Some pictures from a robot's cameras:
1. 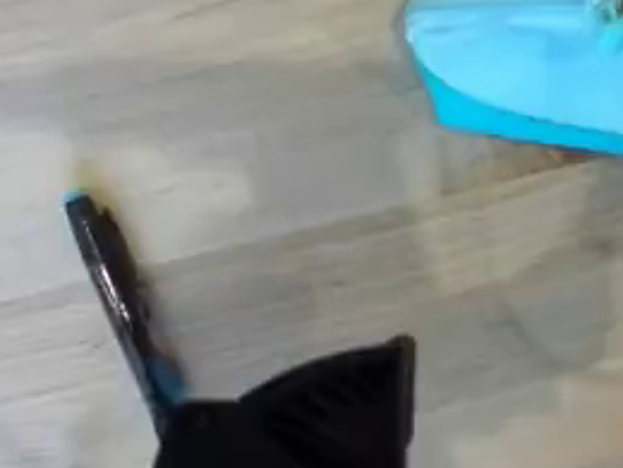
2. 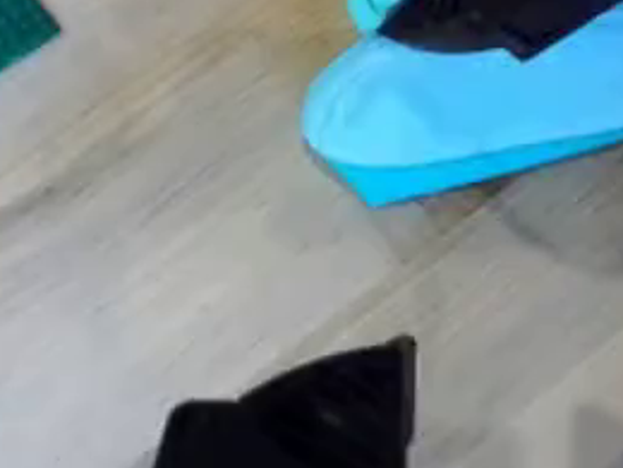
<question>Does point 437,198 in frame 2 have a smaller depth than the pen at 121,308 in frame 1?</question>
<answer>no</answer>
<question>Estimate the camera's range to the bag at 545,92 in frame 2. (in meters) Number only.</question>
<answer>0.384</answer>
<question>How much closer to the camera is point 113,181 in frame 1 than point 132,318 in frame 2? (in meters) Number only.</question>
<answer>0.060</answer>
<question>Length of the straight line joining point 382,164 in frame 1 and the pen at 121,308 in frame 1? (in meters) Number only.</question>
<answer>0.121</answer>
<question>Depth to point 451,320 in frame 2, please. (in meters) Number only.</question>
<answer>0.417</answer>
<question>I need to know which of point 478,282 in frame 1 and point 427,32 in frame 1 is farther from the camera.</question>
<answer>point 478,282 in frame 1</answer>
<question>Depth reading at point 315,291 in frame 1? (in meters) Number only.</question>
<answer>0.372</answer>
